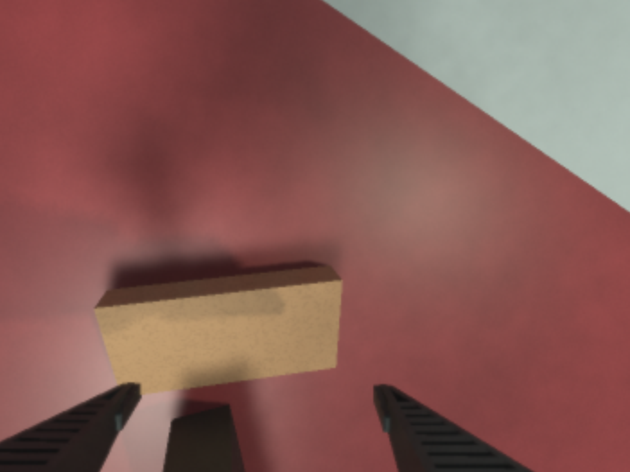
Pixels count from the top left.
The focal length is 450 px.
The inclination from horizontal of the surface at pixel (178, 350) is 22 degrees.
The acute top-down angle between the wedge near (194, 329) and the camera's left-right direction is 3 degrees.
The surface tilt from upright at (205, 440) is 0 degrees.
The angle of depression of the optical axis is 72 degrees.
